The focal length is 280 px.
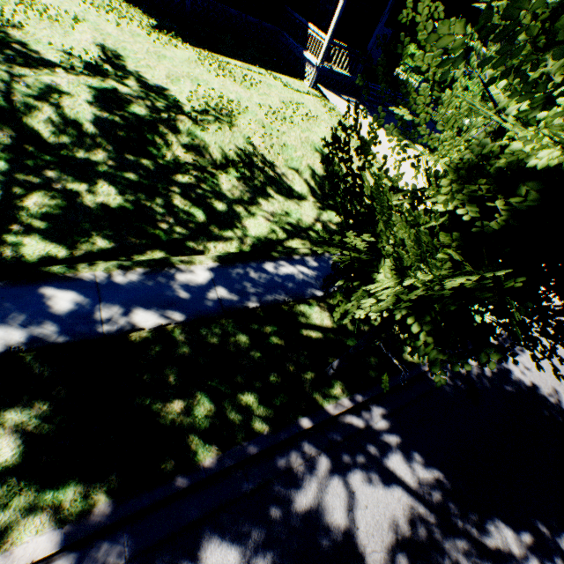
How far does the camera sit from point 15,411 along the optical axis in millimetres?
3094

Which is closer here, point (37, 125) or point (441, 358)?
point (441, 358)

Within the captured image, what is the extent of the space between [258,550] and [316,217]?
697cm

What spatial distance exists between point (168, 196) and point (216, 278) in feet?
8.04

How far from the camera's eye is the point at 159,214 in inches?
231

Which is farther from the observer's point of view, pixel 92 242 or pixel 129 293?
pixel 92 242

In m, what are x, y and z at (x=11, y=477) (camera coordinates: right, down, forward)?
(-2.67, 1.93, 2.79)

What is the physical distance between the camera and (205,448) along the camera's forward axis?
11.5ft

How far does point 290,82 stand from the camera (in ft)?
45.1

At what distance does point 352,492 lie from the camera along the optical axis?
3906mm

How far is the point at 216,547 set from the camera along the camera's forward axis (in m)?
3.08

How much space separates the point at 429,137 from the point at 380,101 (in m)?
17.2

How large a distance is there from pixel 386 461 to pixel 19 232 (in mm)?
6812

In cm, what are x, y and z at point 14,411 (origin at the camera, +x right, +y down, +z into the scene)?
(-294, 142, 310)

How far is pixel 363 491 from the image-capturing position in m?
3.96

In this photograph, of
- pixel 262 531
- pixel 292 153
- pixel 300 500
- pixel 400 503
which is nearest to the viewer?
pixel 262 531

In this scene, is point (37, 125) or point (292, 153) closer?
point (37, 125)

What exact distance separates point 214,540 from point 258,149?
8532mm

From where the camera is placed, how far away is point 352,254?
2.73 meters

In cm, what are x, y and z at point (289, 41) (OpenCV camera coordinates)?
(40, -1281, 1505)

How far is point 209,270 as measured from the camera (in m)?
5.29

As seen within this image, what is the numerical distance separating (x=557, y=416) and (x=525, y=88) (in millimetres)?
8305

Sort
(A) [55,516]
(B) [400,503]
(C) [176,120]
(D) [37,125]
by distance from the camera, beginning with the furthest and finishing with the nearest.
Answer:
(C) [176,120] → (D) [37,125] → (B) [400,503] → (A) [55,516]
